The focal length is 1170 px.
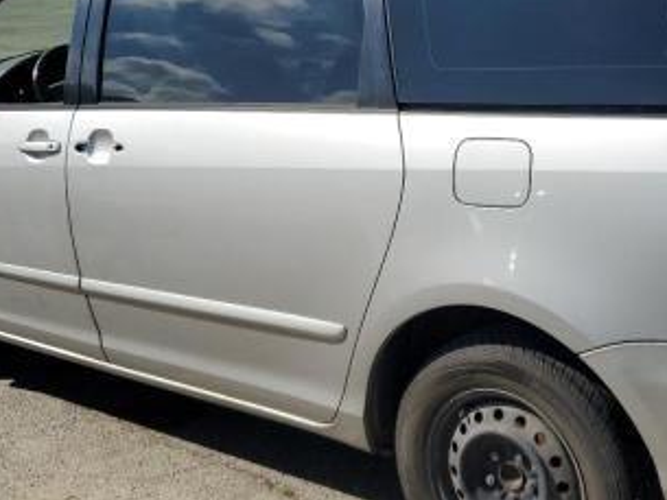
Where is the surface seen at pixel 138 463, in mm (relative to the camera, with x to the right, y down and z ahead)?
(-654, 727, 4068)

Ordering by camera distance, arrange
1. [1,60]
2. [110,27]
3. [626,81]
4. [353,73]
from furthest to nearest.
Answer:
1. [1,60]
2. [110,27]
3. [353,73]
4. [626,81]

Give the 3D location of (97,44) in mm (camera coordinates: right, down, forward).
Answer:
(-743, -652, 3834)

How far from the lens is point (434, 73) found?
115 inches

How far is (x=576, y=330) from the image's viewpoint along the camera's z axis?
258 cm

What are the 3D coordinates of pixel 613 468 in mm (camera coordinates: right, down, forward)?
(642, 503, 2638)

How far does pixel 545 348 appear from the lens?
2.74 metres

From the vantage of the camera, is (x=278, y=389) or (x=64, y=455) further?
(x=64, y=455)

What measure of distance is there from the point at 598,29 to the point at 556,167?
33 centimetres

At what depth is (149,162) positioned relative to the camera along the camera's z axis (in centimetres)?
357

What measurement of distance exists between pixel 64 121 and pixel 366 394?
143cm

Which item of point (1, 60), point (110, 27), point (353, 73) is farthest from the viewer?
point (1, 60)

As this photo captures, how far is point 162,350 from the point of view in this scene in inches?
149

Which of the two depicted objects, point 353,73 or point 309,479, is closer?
point 353,73

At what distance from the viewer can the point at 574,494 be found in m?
2.79

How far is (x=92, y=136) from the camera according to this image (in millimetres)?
3761

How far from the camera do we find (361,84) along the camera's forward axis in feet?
10.1

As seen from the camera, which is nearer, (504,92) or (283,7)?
(504,92)

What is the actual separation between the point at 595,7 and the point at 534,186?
43 cm

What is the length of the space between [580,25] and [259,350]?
1370 millimetres

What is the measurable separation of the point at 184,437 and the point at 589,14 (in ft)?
7.60

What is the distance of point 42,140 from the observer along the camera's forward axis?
394 centimetres

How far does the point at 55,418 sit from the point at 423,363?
1.93 metres
